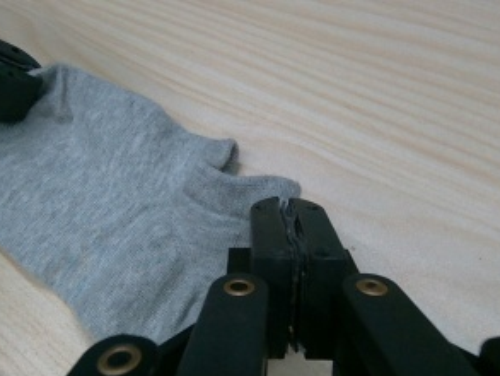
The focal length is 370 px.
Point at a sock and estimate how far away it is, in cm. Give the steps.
Pixel: (104, 193)
Endpoints: (32, 274), (163, 114)
Size in pixels = √((163 - 32)² + (274 - 114)²) = 207 px
Real size ≈ 7.6 cm
Distance = focal length · real size / size in pixels = 370 · 7.6 / 207 = 13.6 cm
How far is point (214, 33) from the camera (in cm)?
19.0
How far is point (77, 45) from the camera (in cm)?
19.4
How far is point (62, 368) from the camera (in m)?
0.117
